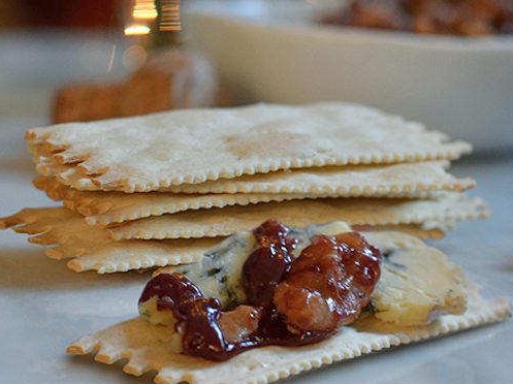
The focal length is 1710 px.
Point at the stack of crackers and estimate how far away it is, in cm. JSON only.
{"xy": [233, 182], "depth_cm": 33.3}
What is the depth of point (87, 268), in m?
0.320
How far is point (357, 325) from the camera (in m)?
0.305
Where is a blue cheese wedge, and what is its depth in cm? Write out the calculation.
Location: (391, 296)
Edges: (137, 306), (467, 284)
Size in the image = √((467 − 137)² + (306 − 284)²) = 331 px
Physical size ≈ 5.9 cm
Distance = focal length × physical size ÷ size in the image = 1710 × 5.9 ÷ 331 = 30.5 cm
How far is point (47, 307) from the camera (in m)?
0.316
